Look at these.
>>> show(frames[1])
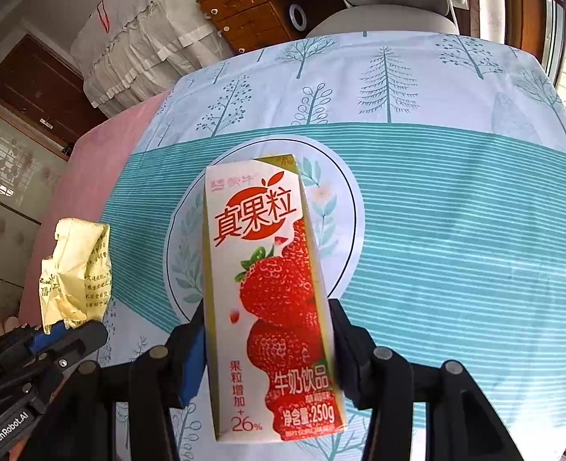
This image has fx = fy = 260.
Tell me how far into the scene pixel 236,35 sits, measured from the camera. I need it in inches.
40.9 inches
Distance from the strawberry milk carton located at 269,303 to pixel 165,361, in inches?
1.8 inches
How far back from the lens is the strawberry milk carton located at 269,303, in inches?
3.8 inches
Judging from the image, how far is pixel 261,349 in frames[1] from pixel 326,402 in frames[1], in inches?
1.3 inches
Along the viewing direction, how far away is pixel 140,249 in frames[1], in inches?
10.8 inches
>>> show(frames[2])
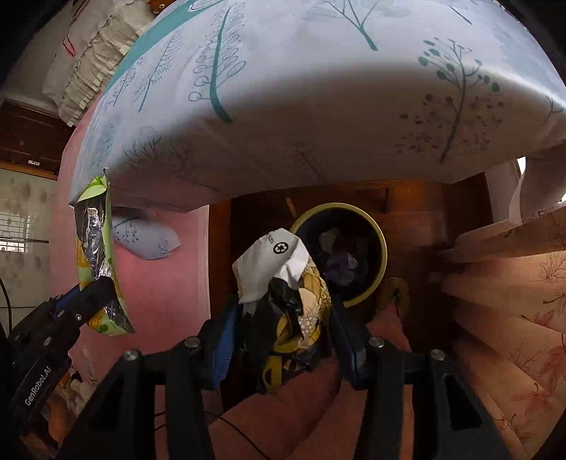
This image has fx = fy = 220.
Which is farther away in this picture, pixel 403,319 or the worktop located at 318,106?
Pixel 403,319
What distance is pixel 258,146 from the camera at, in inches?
5.0 inches
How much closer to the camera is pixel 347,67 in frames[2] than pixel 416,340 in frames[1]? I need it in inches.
2.2 inches
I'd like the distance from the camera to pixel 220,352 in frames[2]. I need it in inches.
3.0 inches
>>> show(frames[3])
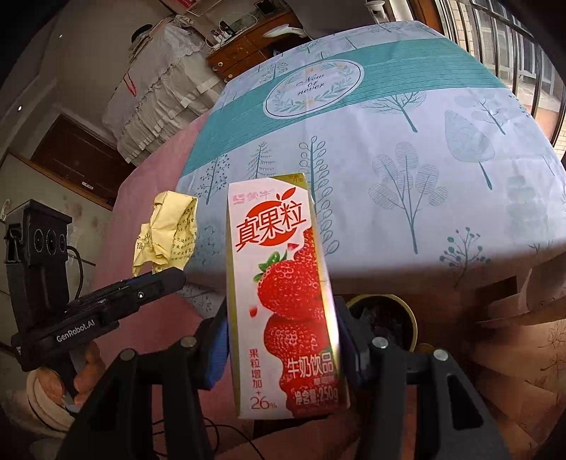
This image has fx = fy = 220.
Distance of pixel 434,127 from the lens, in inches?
6.9 inches
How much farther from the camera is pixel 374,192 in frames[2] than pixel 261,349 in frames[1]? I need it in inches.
23.3 inches
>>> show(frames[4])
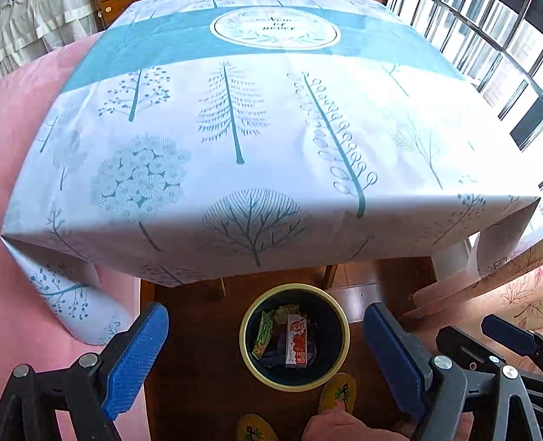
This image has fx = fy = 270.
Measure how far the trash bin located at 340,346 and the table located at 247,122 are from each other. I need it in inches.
20.3 inches
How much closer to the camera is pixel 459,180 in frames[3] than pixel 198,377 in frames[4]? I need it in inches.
20.8 inches
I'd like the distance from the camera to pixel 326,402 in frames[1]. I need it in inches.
3.0 inches
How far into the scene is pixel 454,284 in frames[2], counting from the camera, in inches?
19.3 inches
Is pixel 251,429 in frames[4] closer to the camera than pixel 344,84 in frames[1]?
No
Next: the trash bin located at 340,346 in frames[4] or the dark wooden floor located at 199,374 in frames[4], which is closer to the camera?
The trash bin
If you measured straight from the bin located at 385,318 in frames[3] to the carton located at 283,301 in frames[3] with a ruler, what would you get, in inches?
24.7 inches
